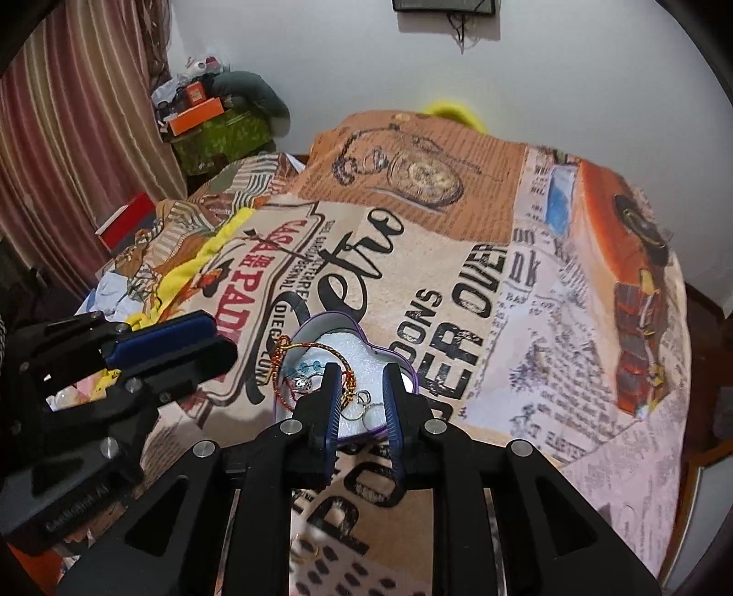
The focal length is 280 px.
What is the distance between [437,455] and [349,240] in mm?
289

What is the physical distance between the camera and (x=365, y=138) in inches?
17.76

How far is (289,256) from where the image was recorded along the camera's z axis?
1.007 ft

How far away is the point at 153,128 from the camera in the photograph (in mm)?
1088

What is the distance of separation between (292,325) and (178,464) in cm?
19.6

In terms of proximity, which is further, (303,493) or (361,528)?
(303,493)

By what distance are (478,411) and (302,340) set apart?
139mm

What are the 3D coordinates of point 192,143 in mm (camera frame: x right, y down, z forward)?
(-873, -846, 1137)

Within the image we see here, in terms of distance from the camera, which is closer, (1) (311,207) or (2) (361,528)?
(2) (361,528)

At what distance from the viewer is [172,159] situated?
1.260 metres

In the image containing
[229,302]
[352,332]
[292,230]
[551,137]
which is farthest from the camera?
[551,137]

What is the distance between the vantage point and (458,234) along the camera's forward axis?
1.125 ft

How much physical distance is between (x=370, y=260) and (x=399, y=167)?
0.759ft

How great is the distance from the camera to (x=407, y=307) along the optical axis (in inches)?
9.30

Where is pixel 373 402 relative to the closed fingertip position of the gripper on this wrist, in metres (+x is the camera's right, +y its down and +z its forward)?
(0.009, 0.030, 0.052)

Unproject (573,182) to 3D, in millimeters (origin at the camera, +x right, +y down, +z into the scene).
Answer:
(420, -234, 394)

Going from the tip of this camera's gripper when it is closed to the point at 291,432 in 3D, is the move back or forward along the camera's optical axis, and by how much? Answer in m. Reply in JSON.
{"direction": "back", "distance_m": 0.055}

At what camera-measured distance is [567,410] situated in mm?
159

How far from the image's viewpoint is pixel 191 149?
1.180 m

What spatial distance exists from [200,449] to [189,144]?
164.5 cm

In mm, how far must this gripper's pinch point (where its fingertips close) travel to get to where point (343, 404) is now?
64

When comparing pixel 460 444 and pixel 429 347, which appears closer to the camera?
pixel 460 444

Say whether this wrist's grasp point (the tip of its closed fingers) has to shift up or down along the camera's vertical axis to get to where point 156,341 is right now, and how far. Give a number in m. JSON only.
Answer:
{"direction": "up", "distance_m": 0.019}

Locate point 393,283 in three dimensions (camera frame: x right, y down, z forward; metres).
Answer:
(0.034, -0.018, 0.262)

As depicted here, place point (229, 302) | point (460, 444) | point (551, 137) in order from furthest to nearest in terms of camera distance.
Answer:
point (551, 137), point (229, 302), point (460, 444)

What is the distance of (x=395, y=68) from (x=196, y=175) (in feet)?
4.070

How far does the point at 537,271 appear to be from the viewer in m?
0.262
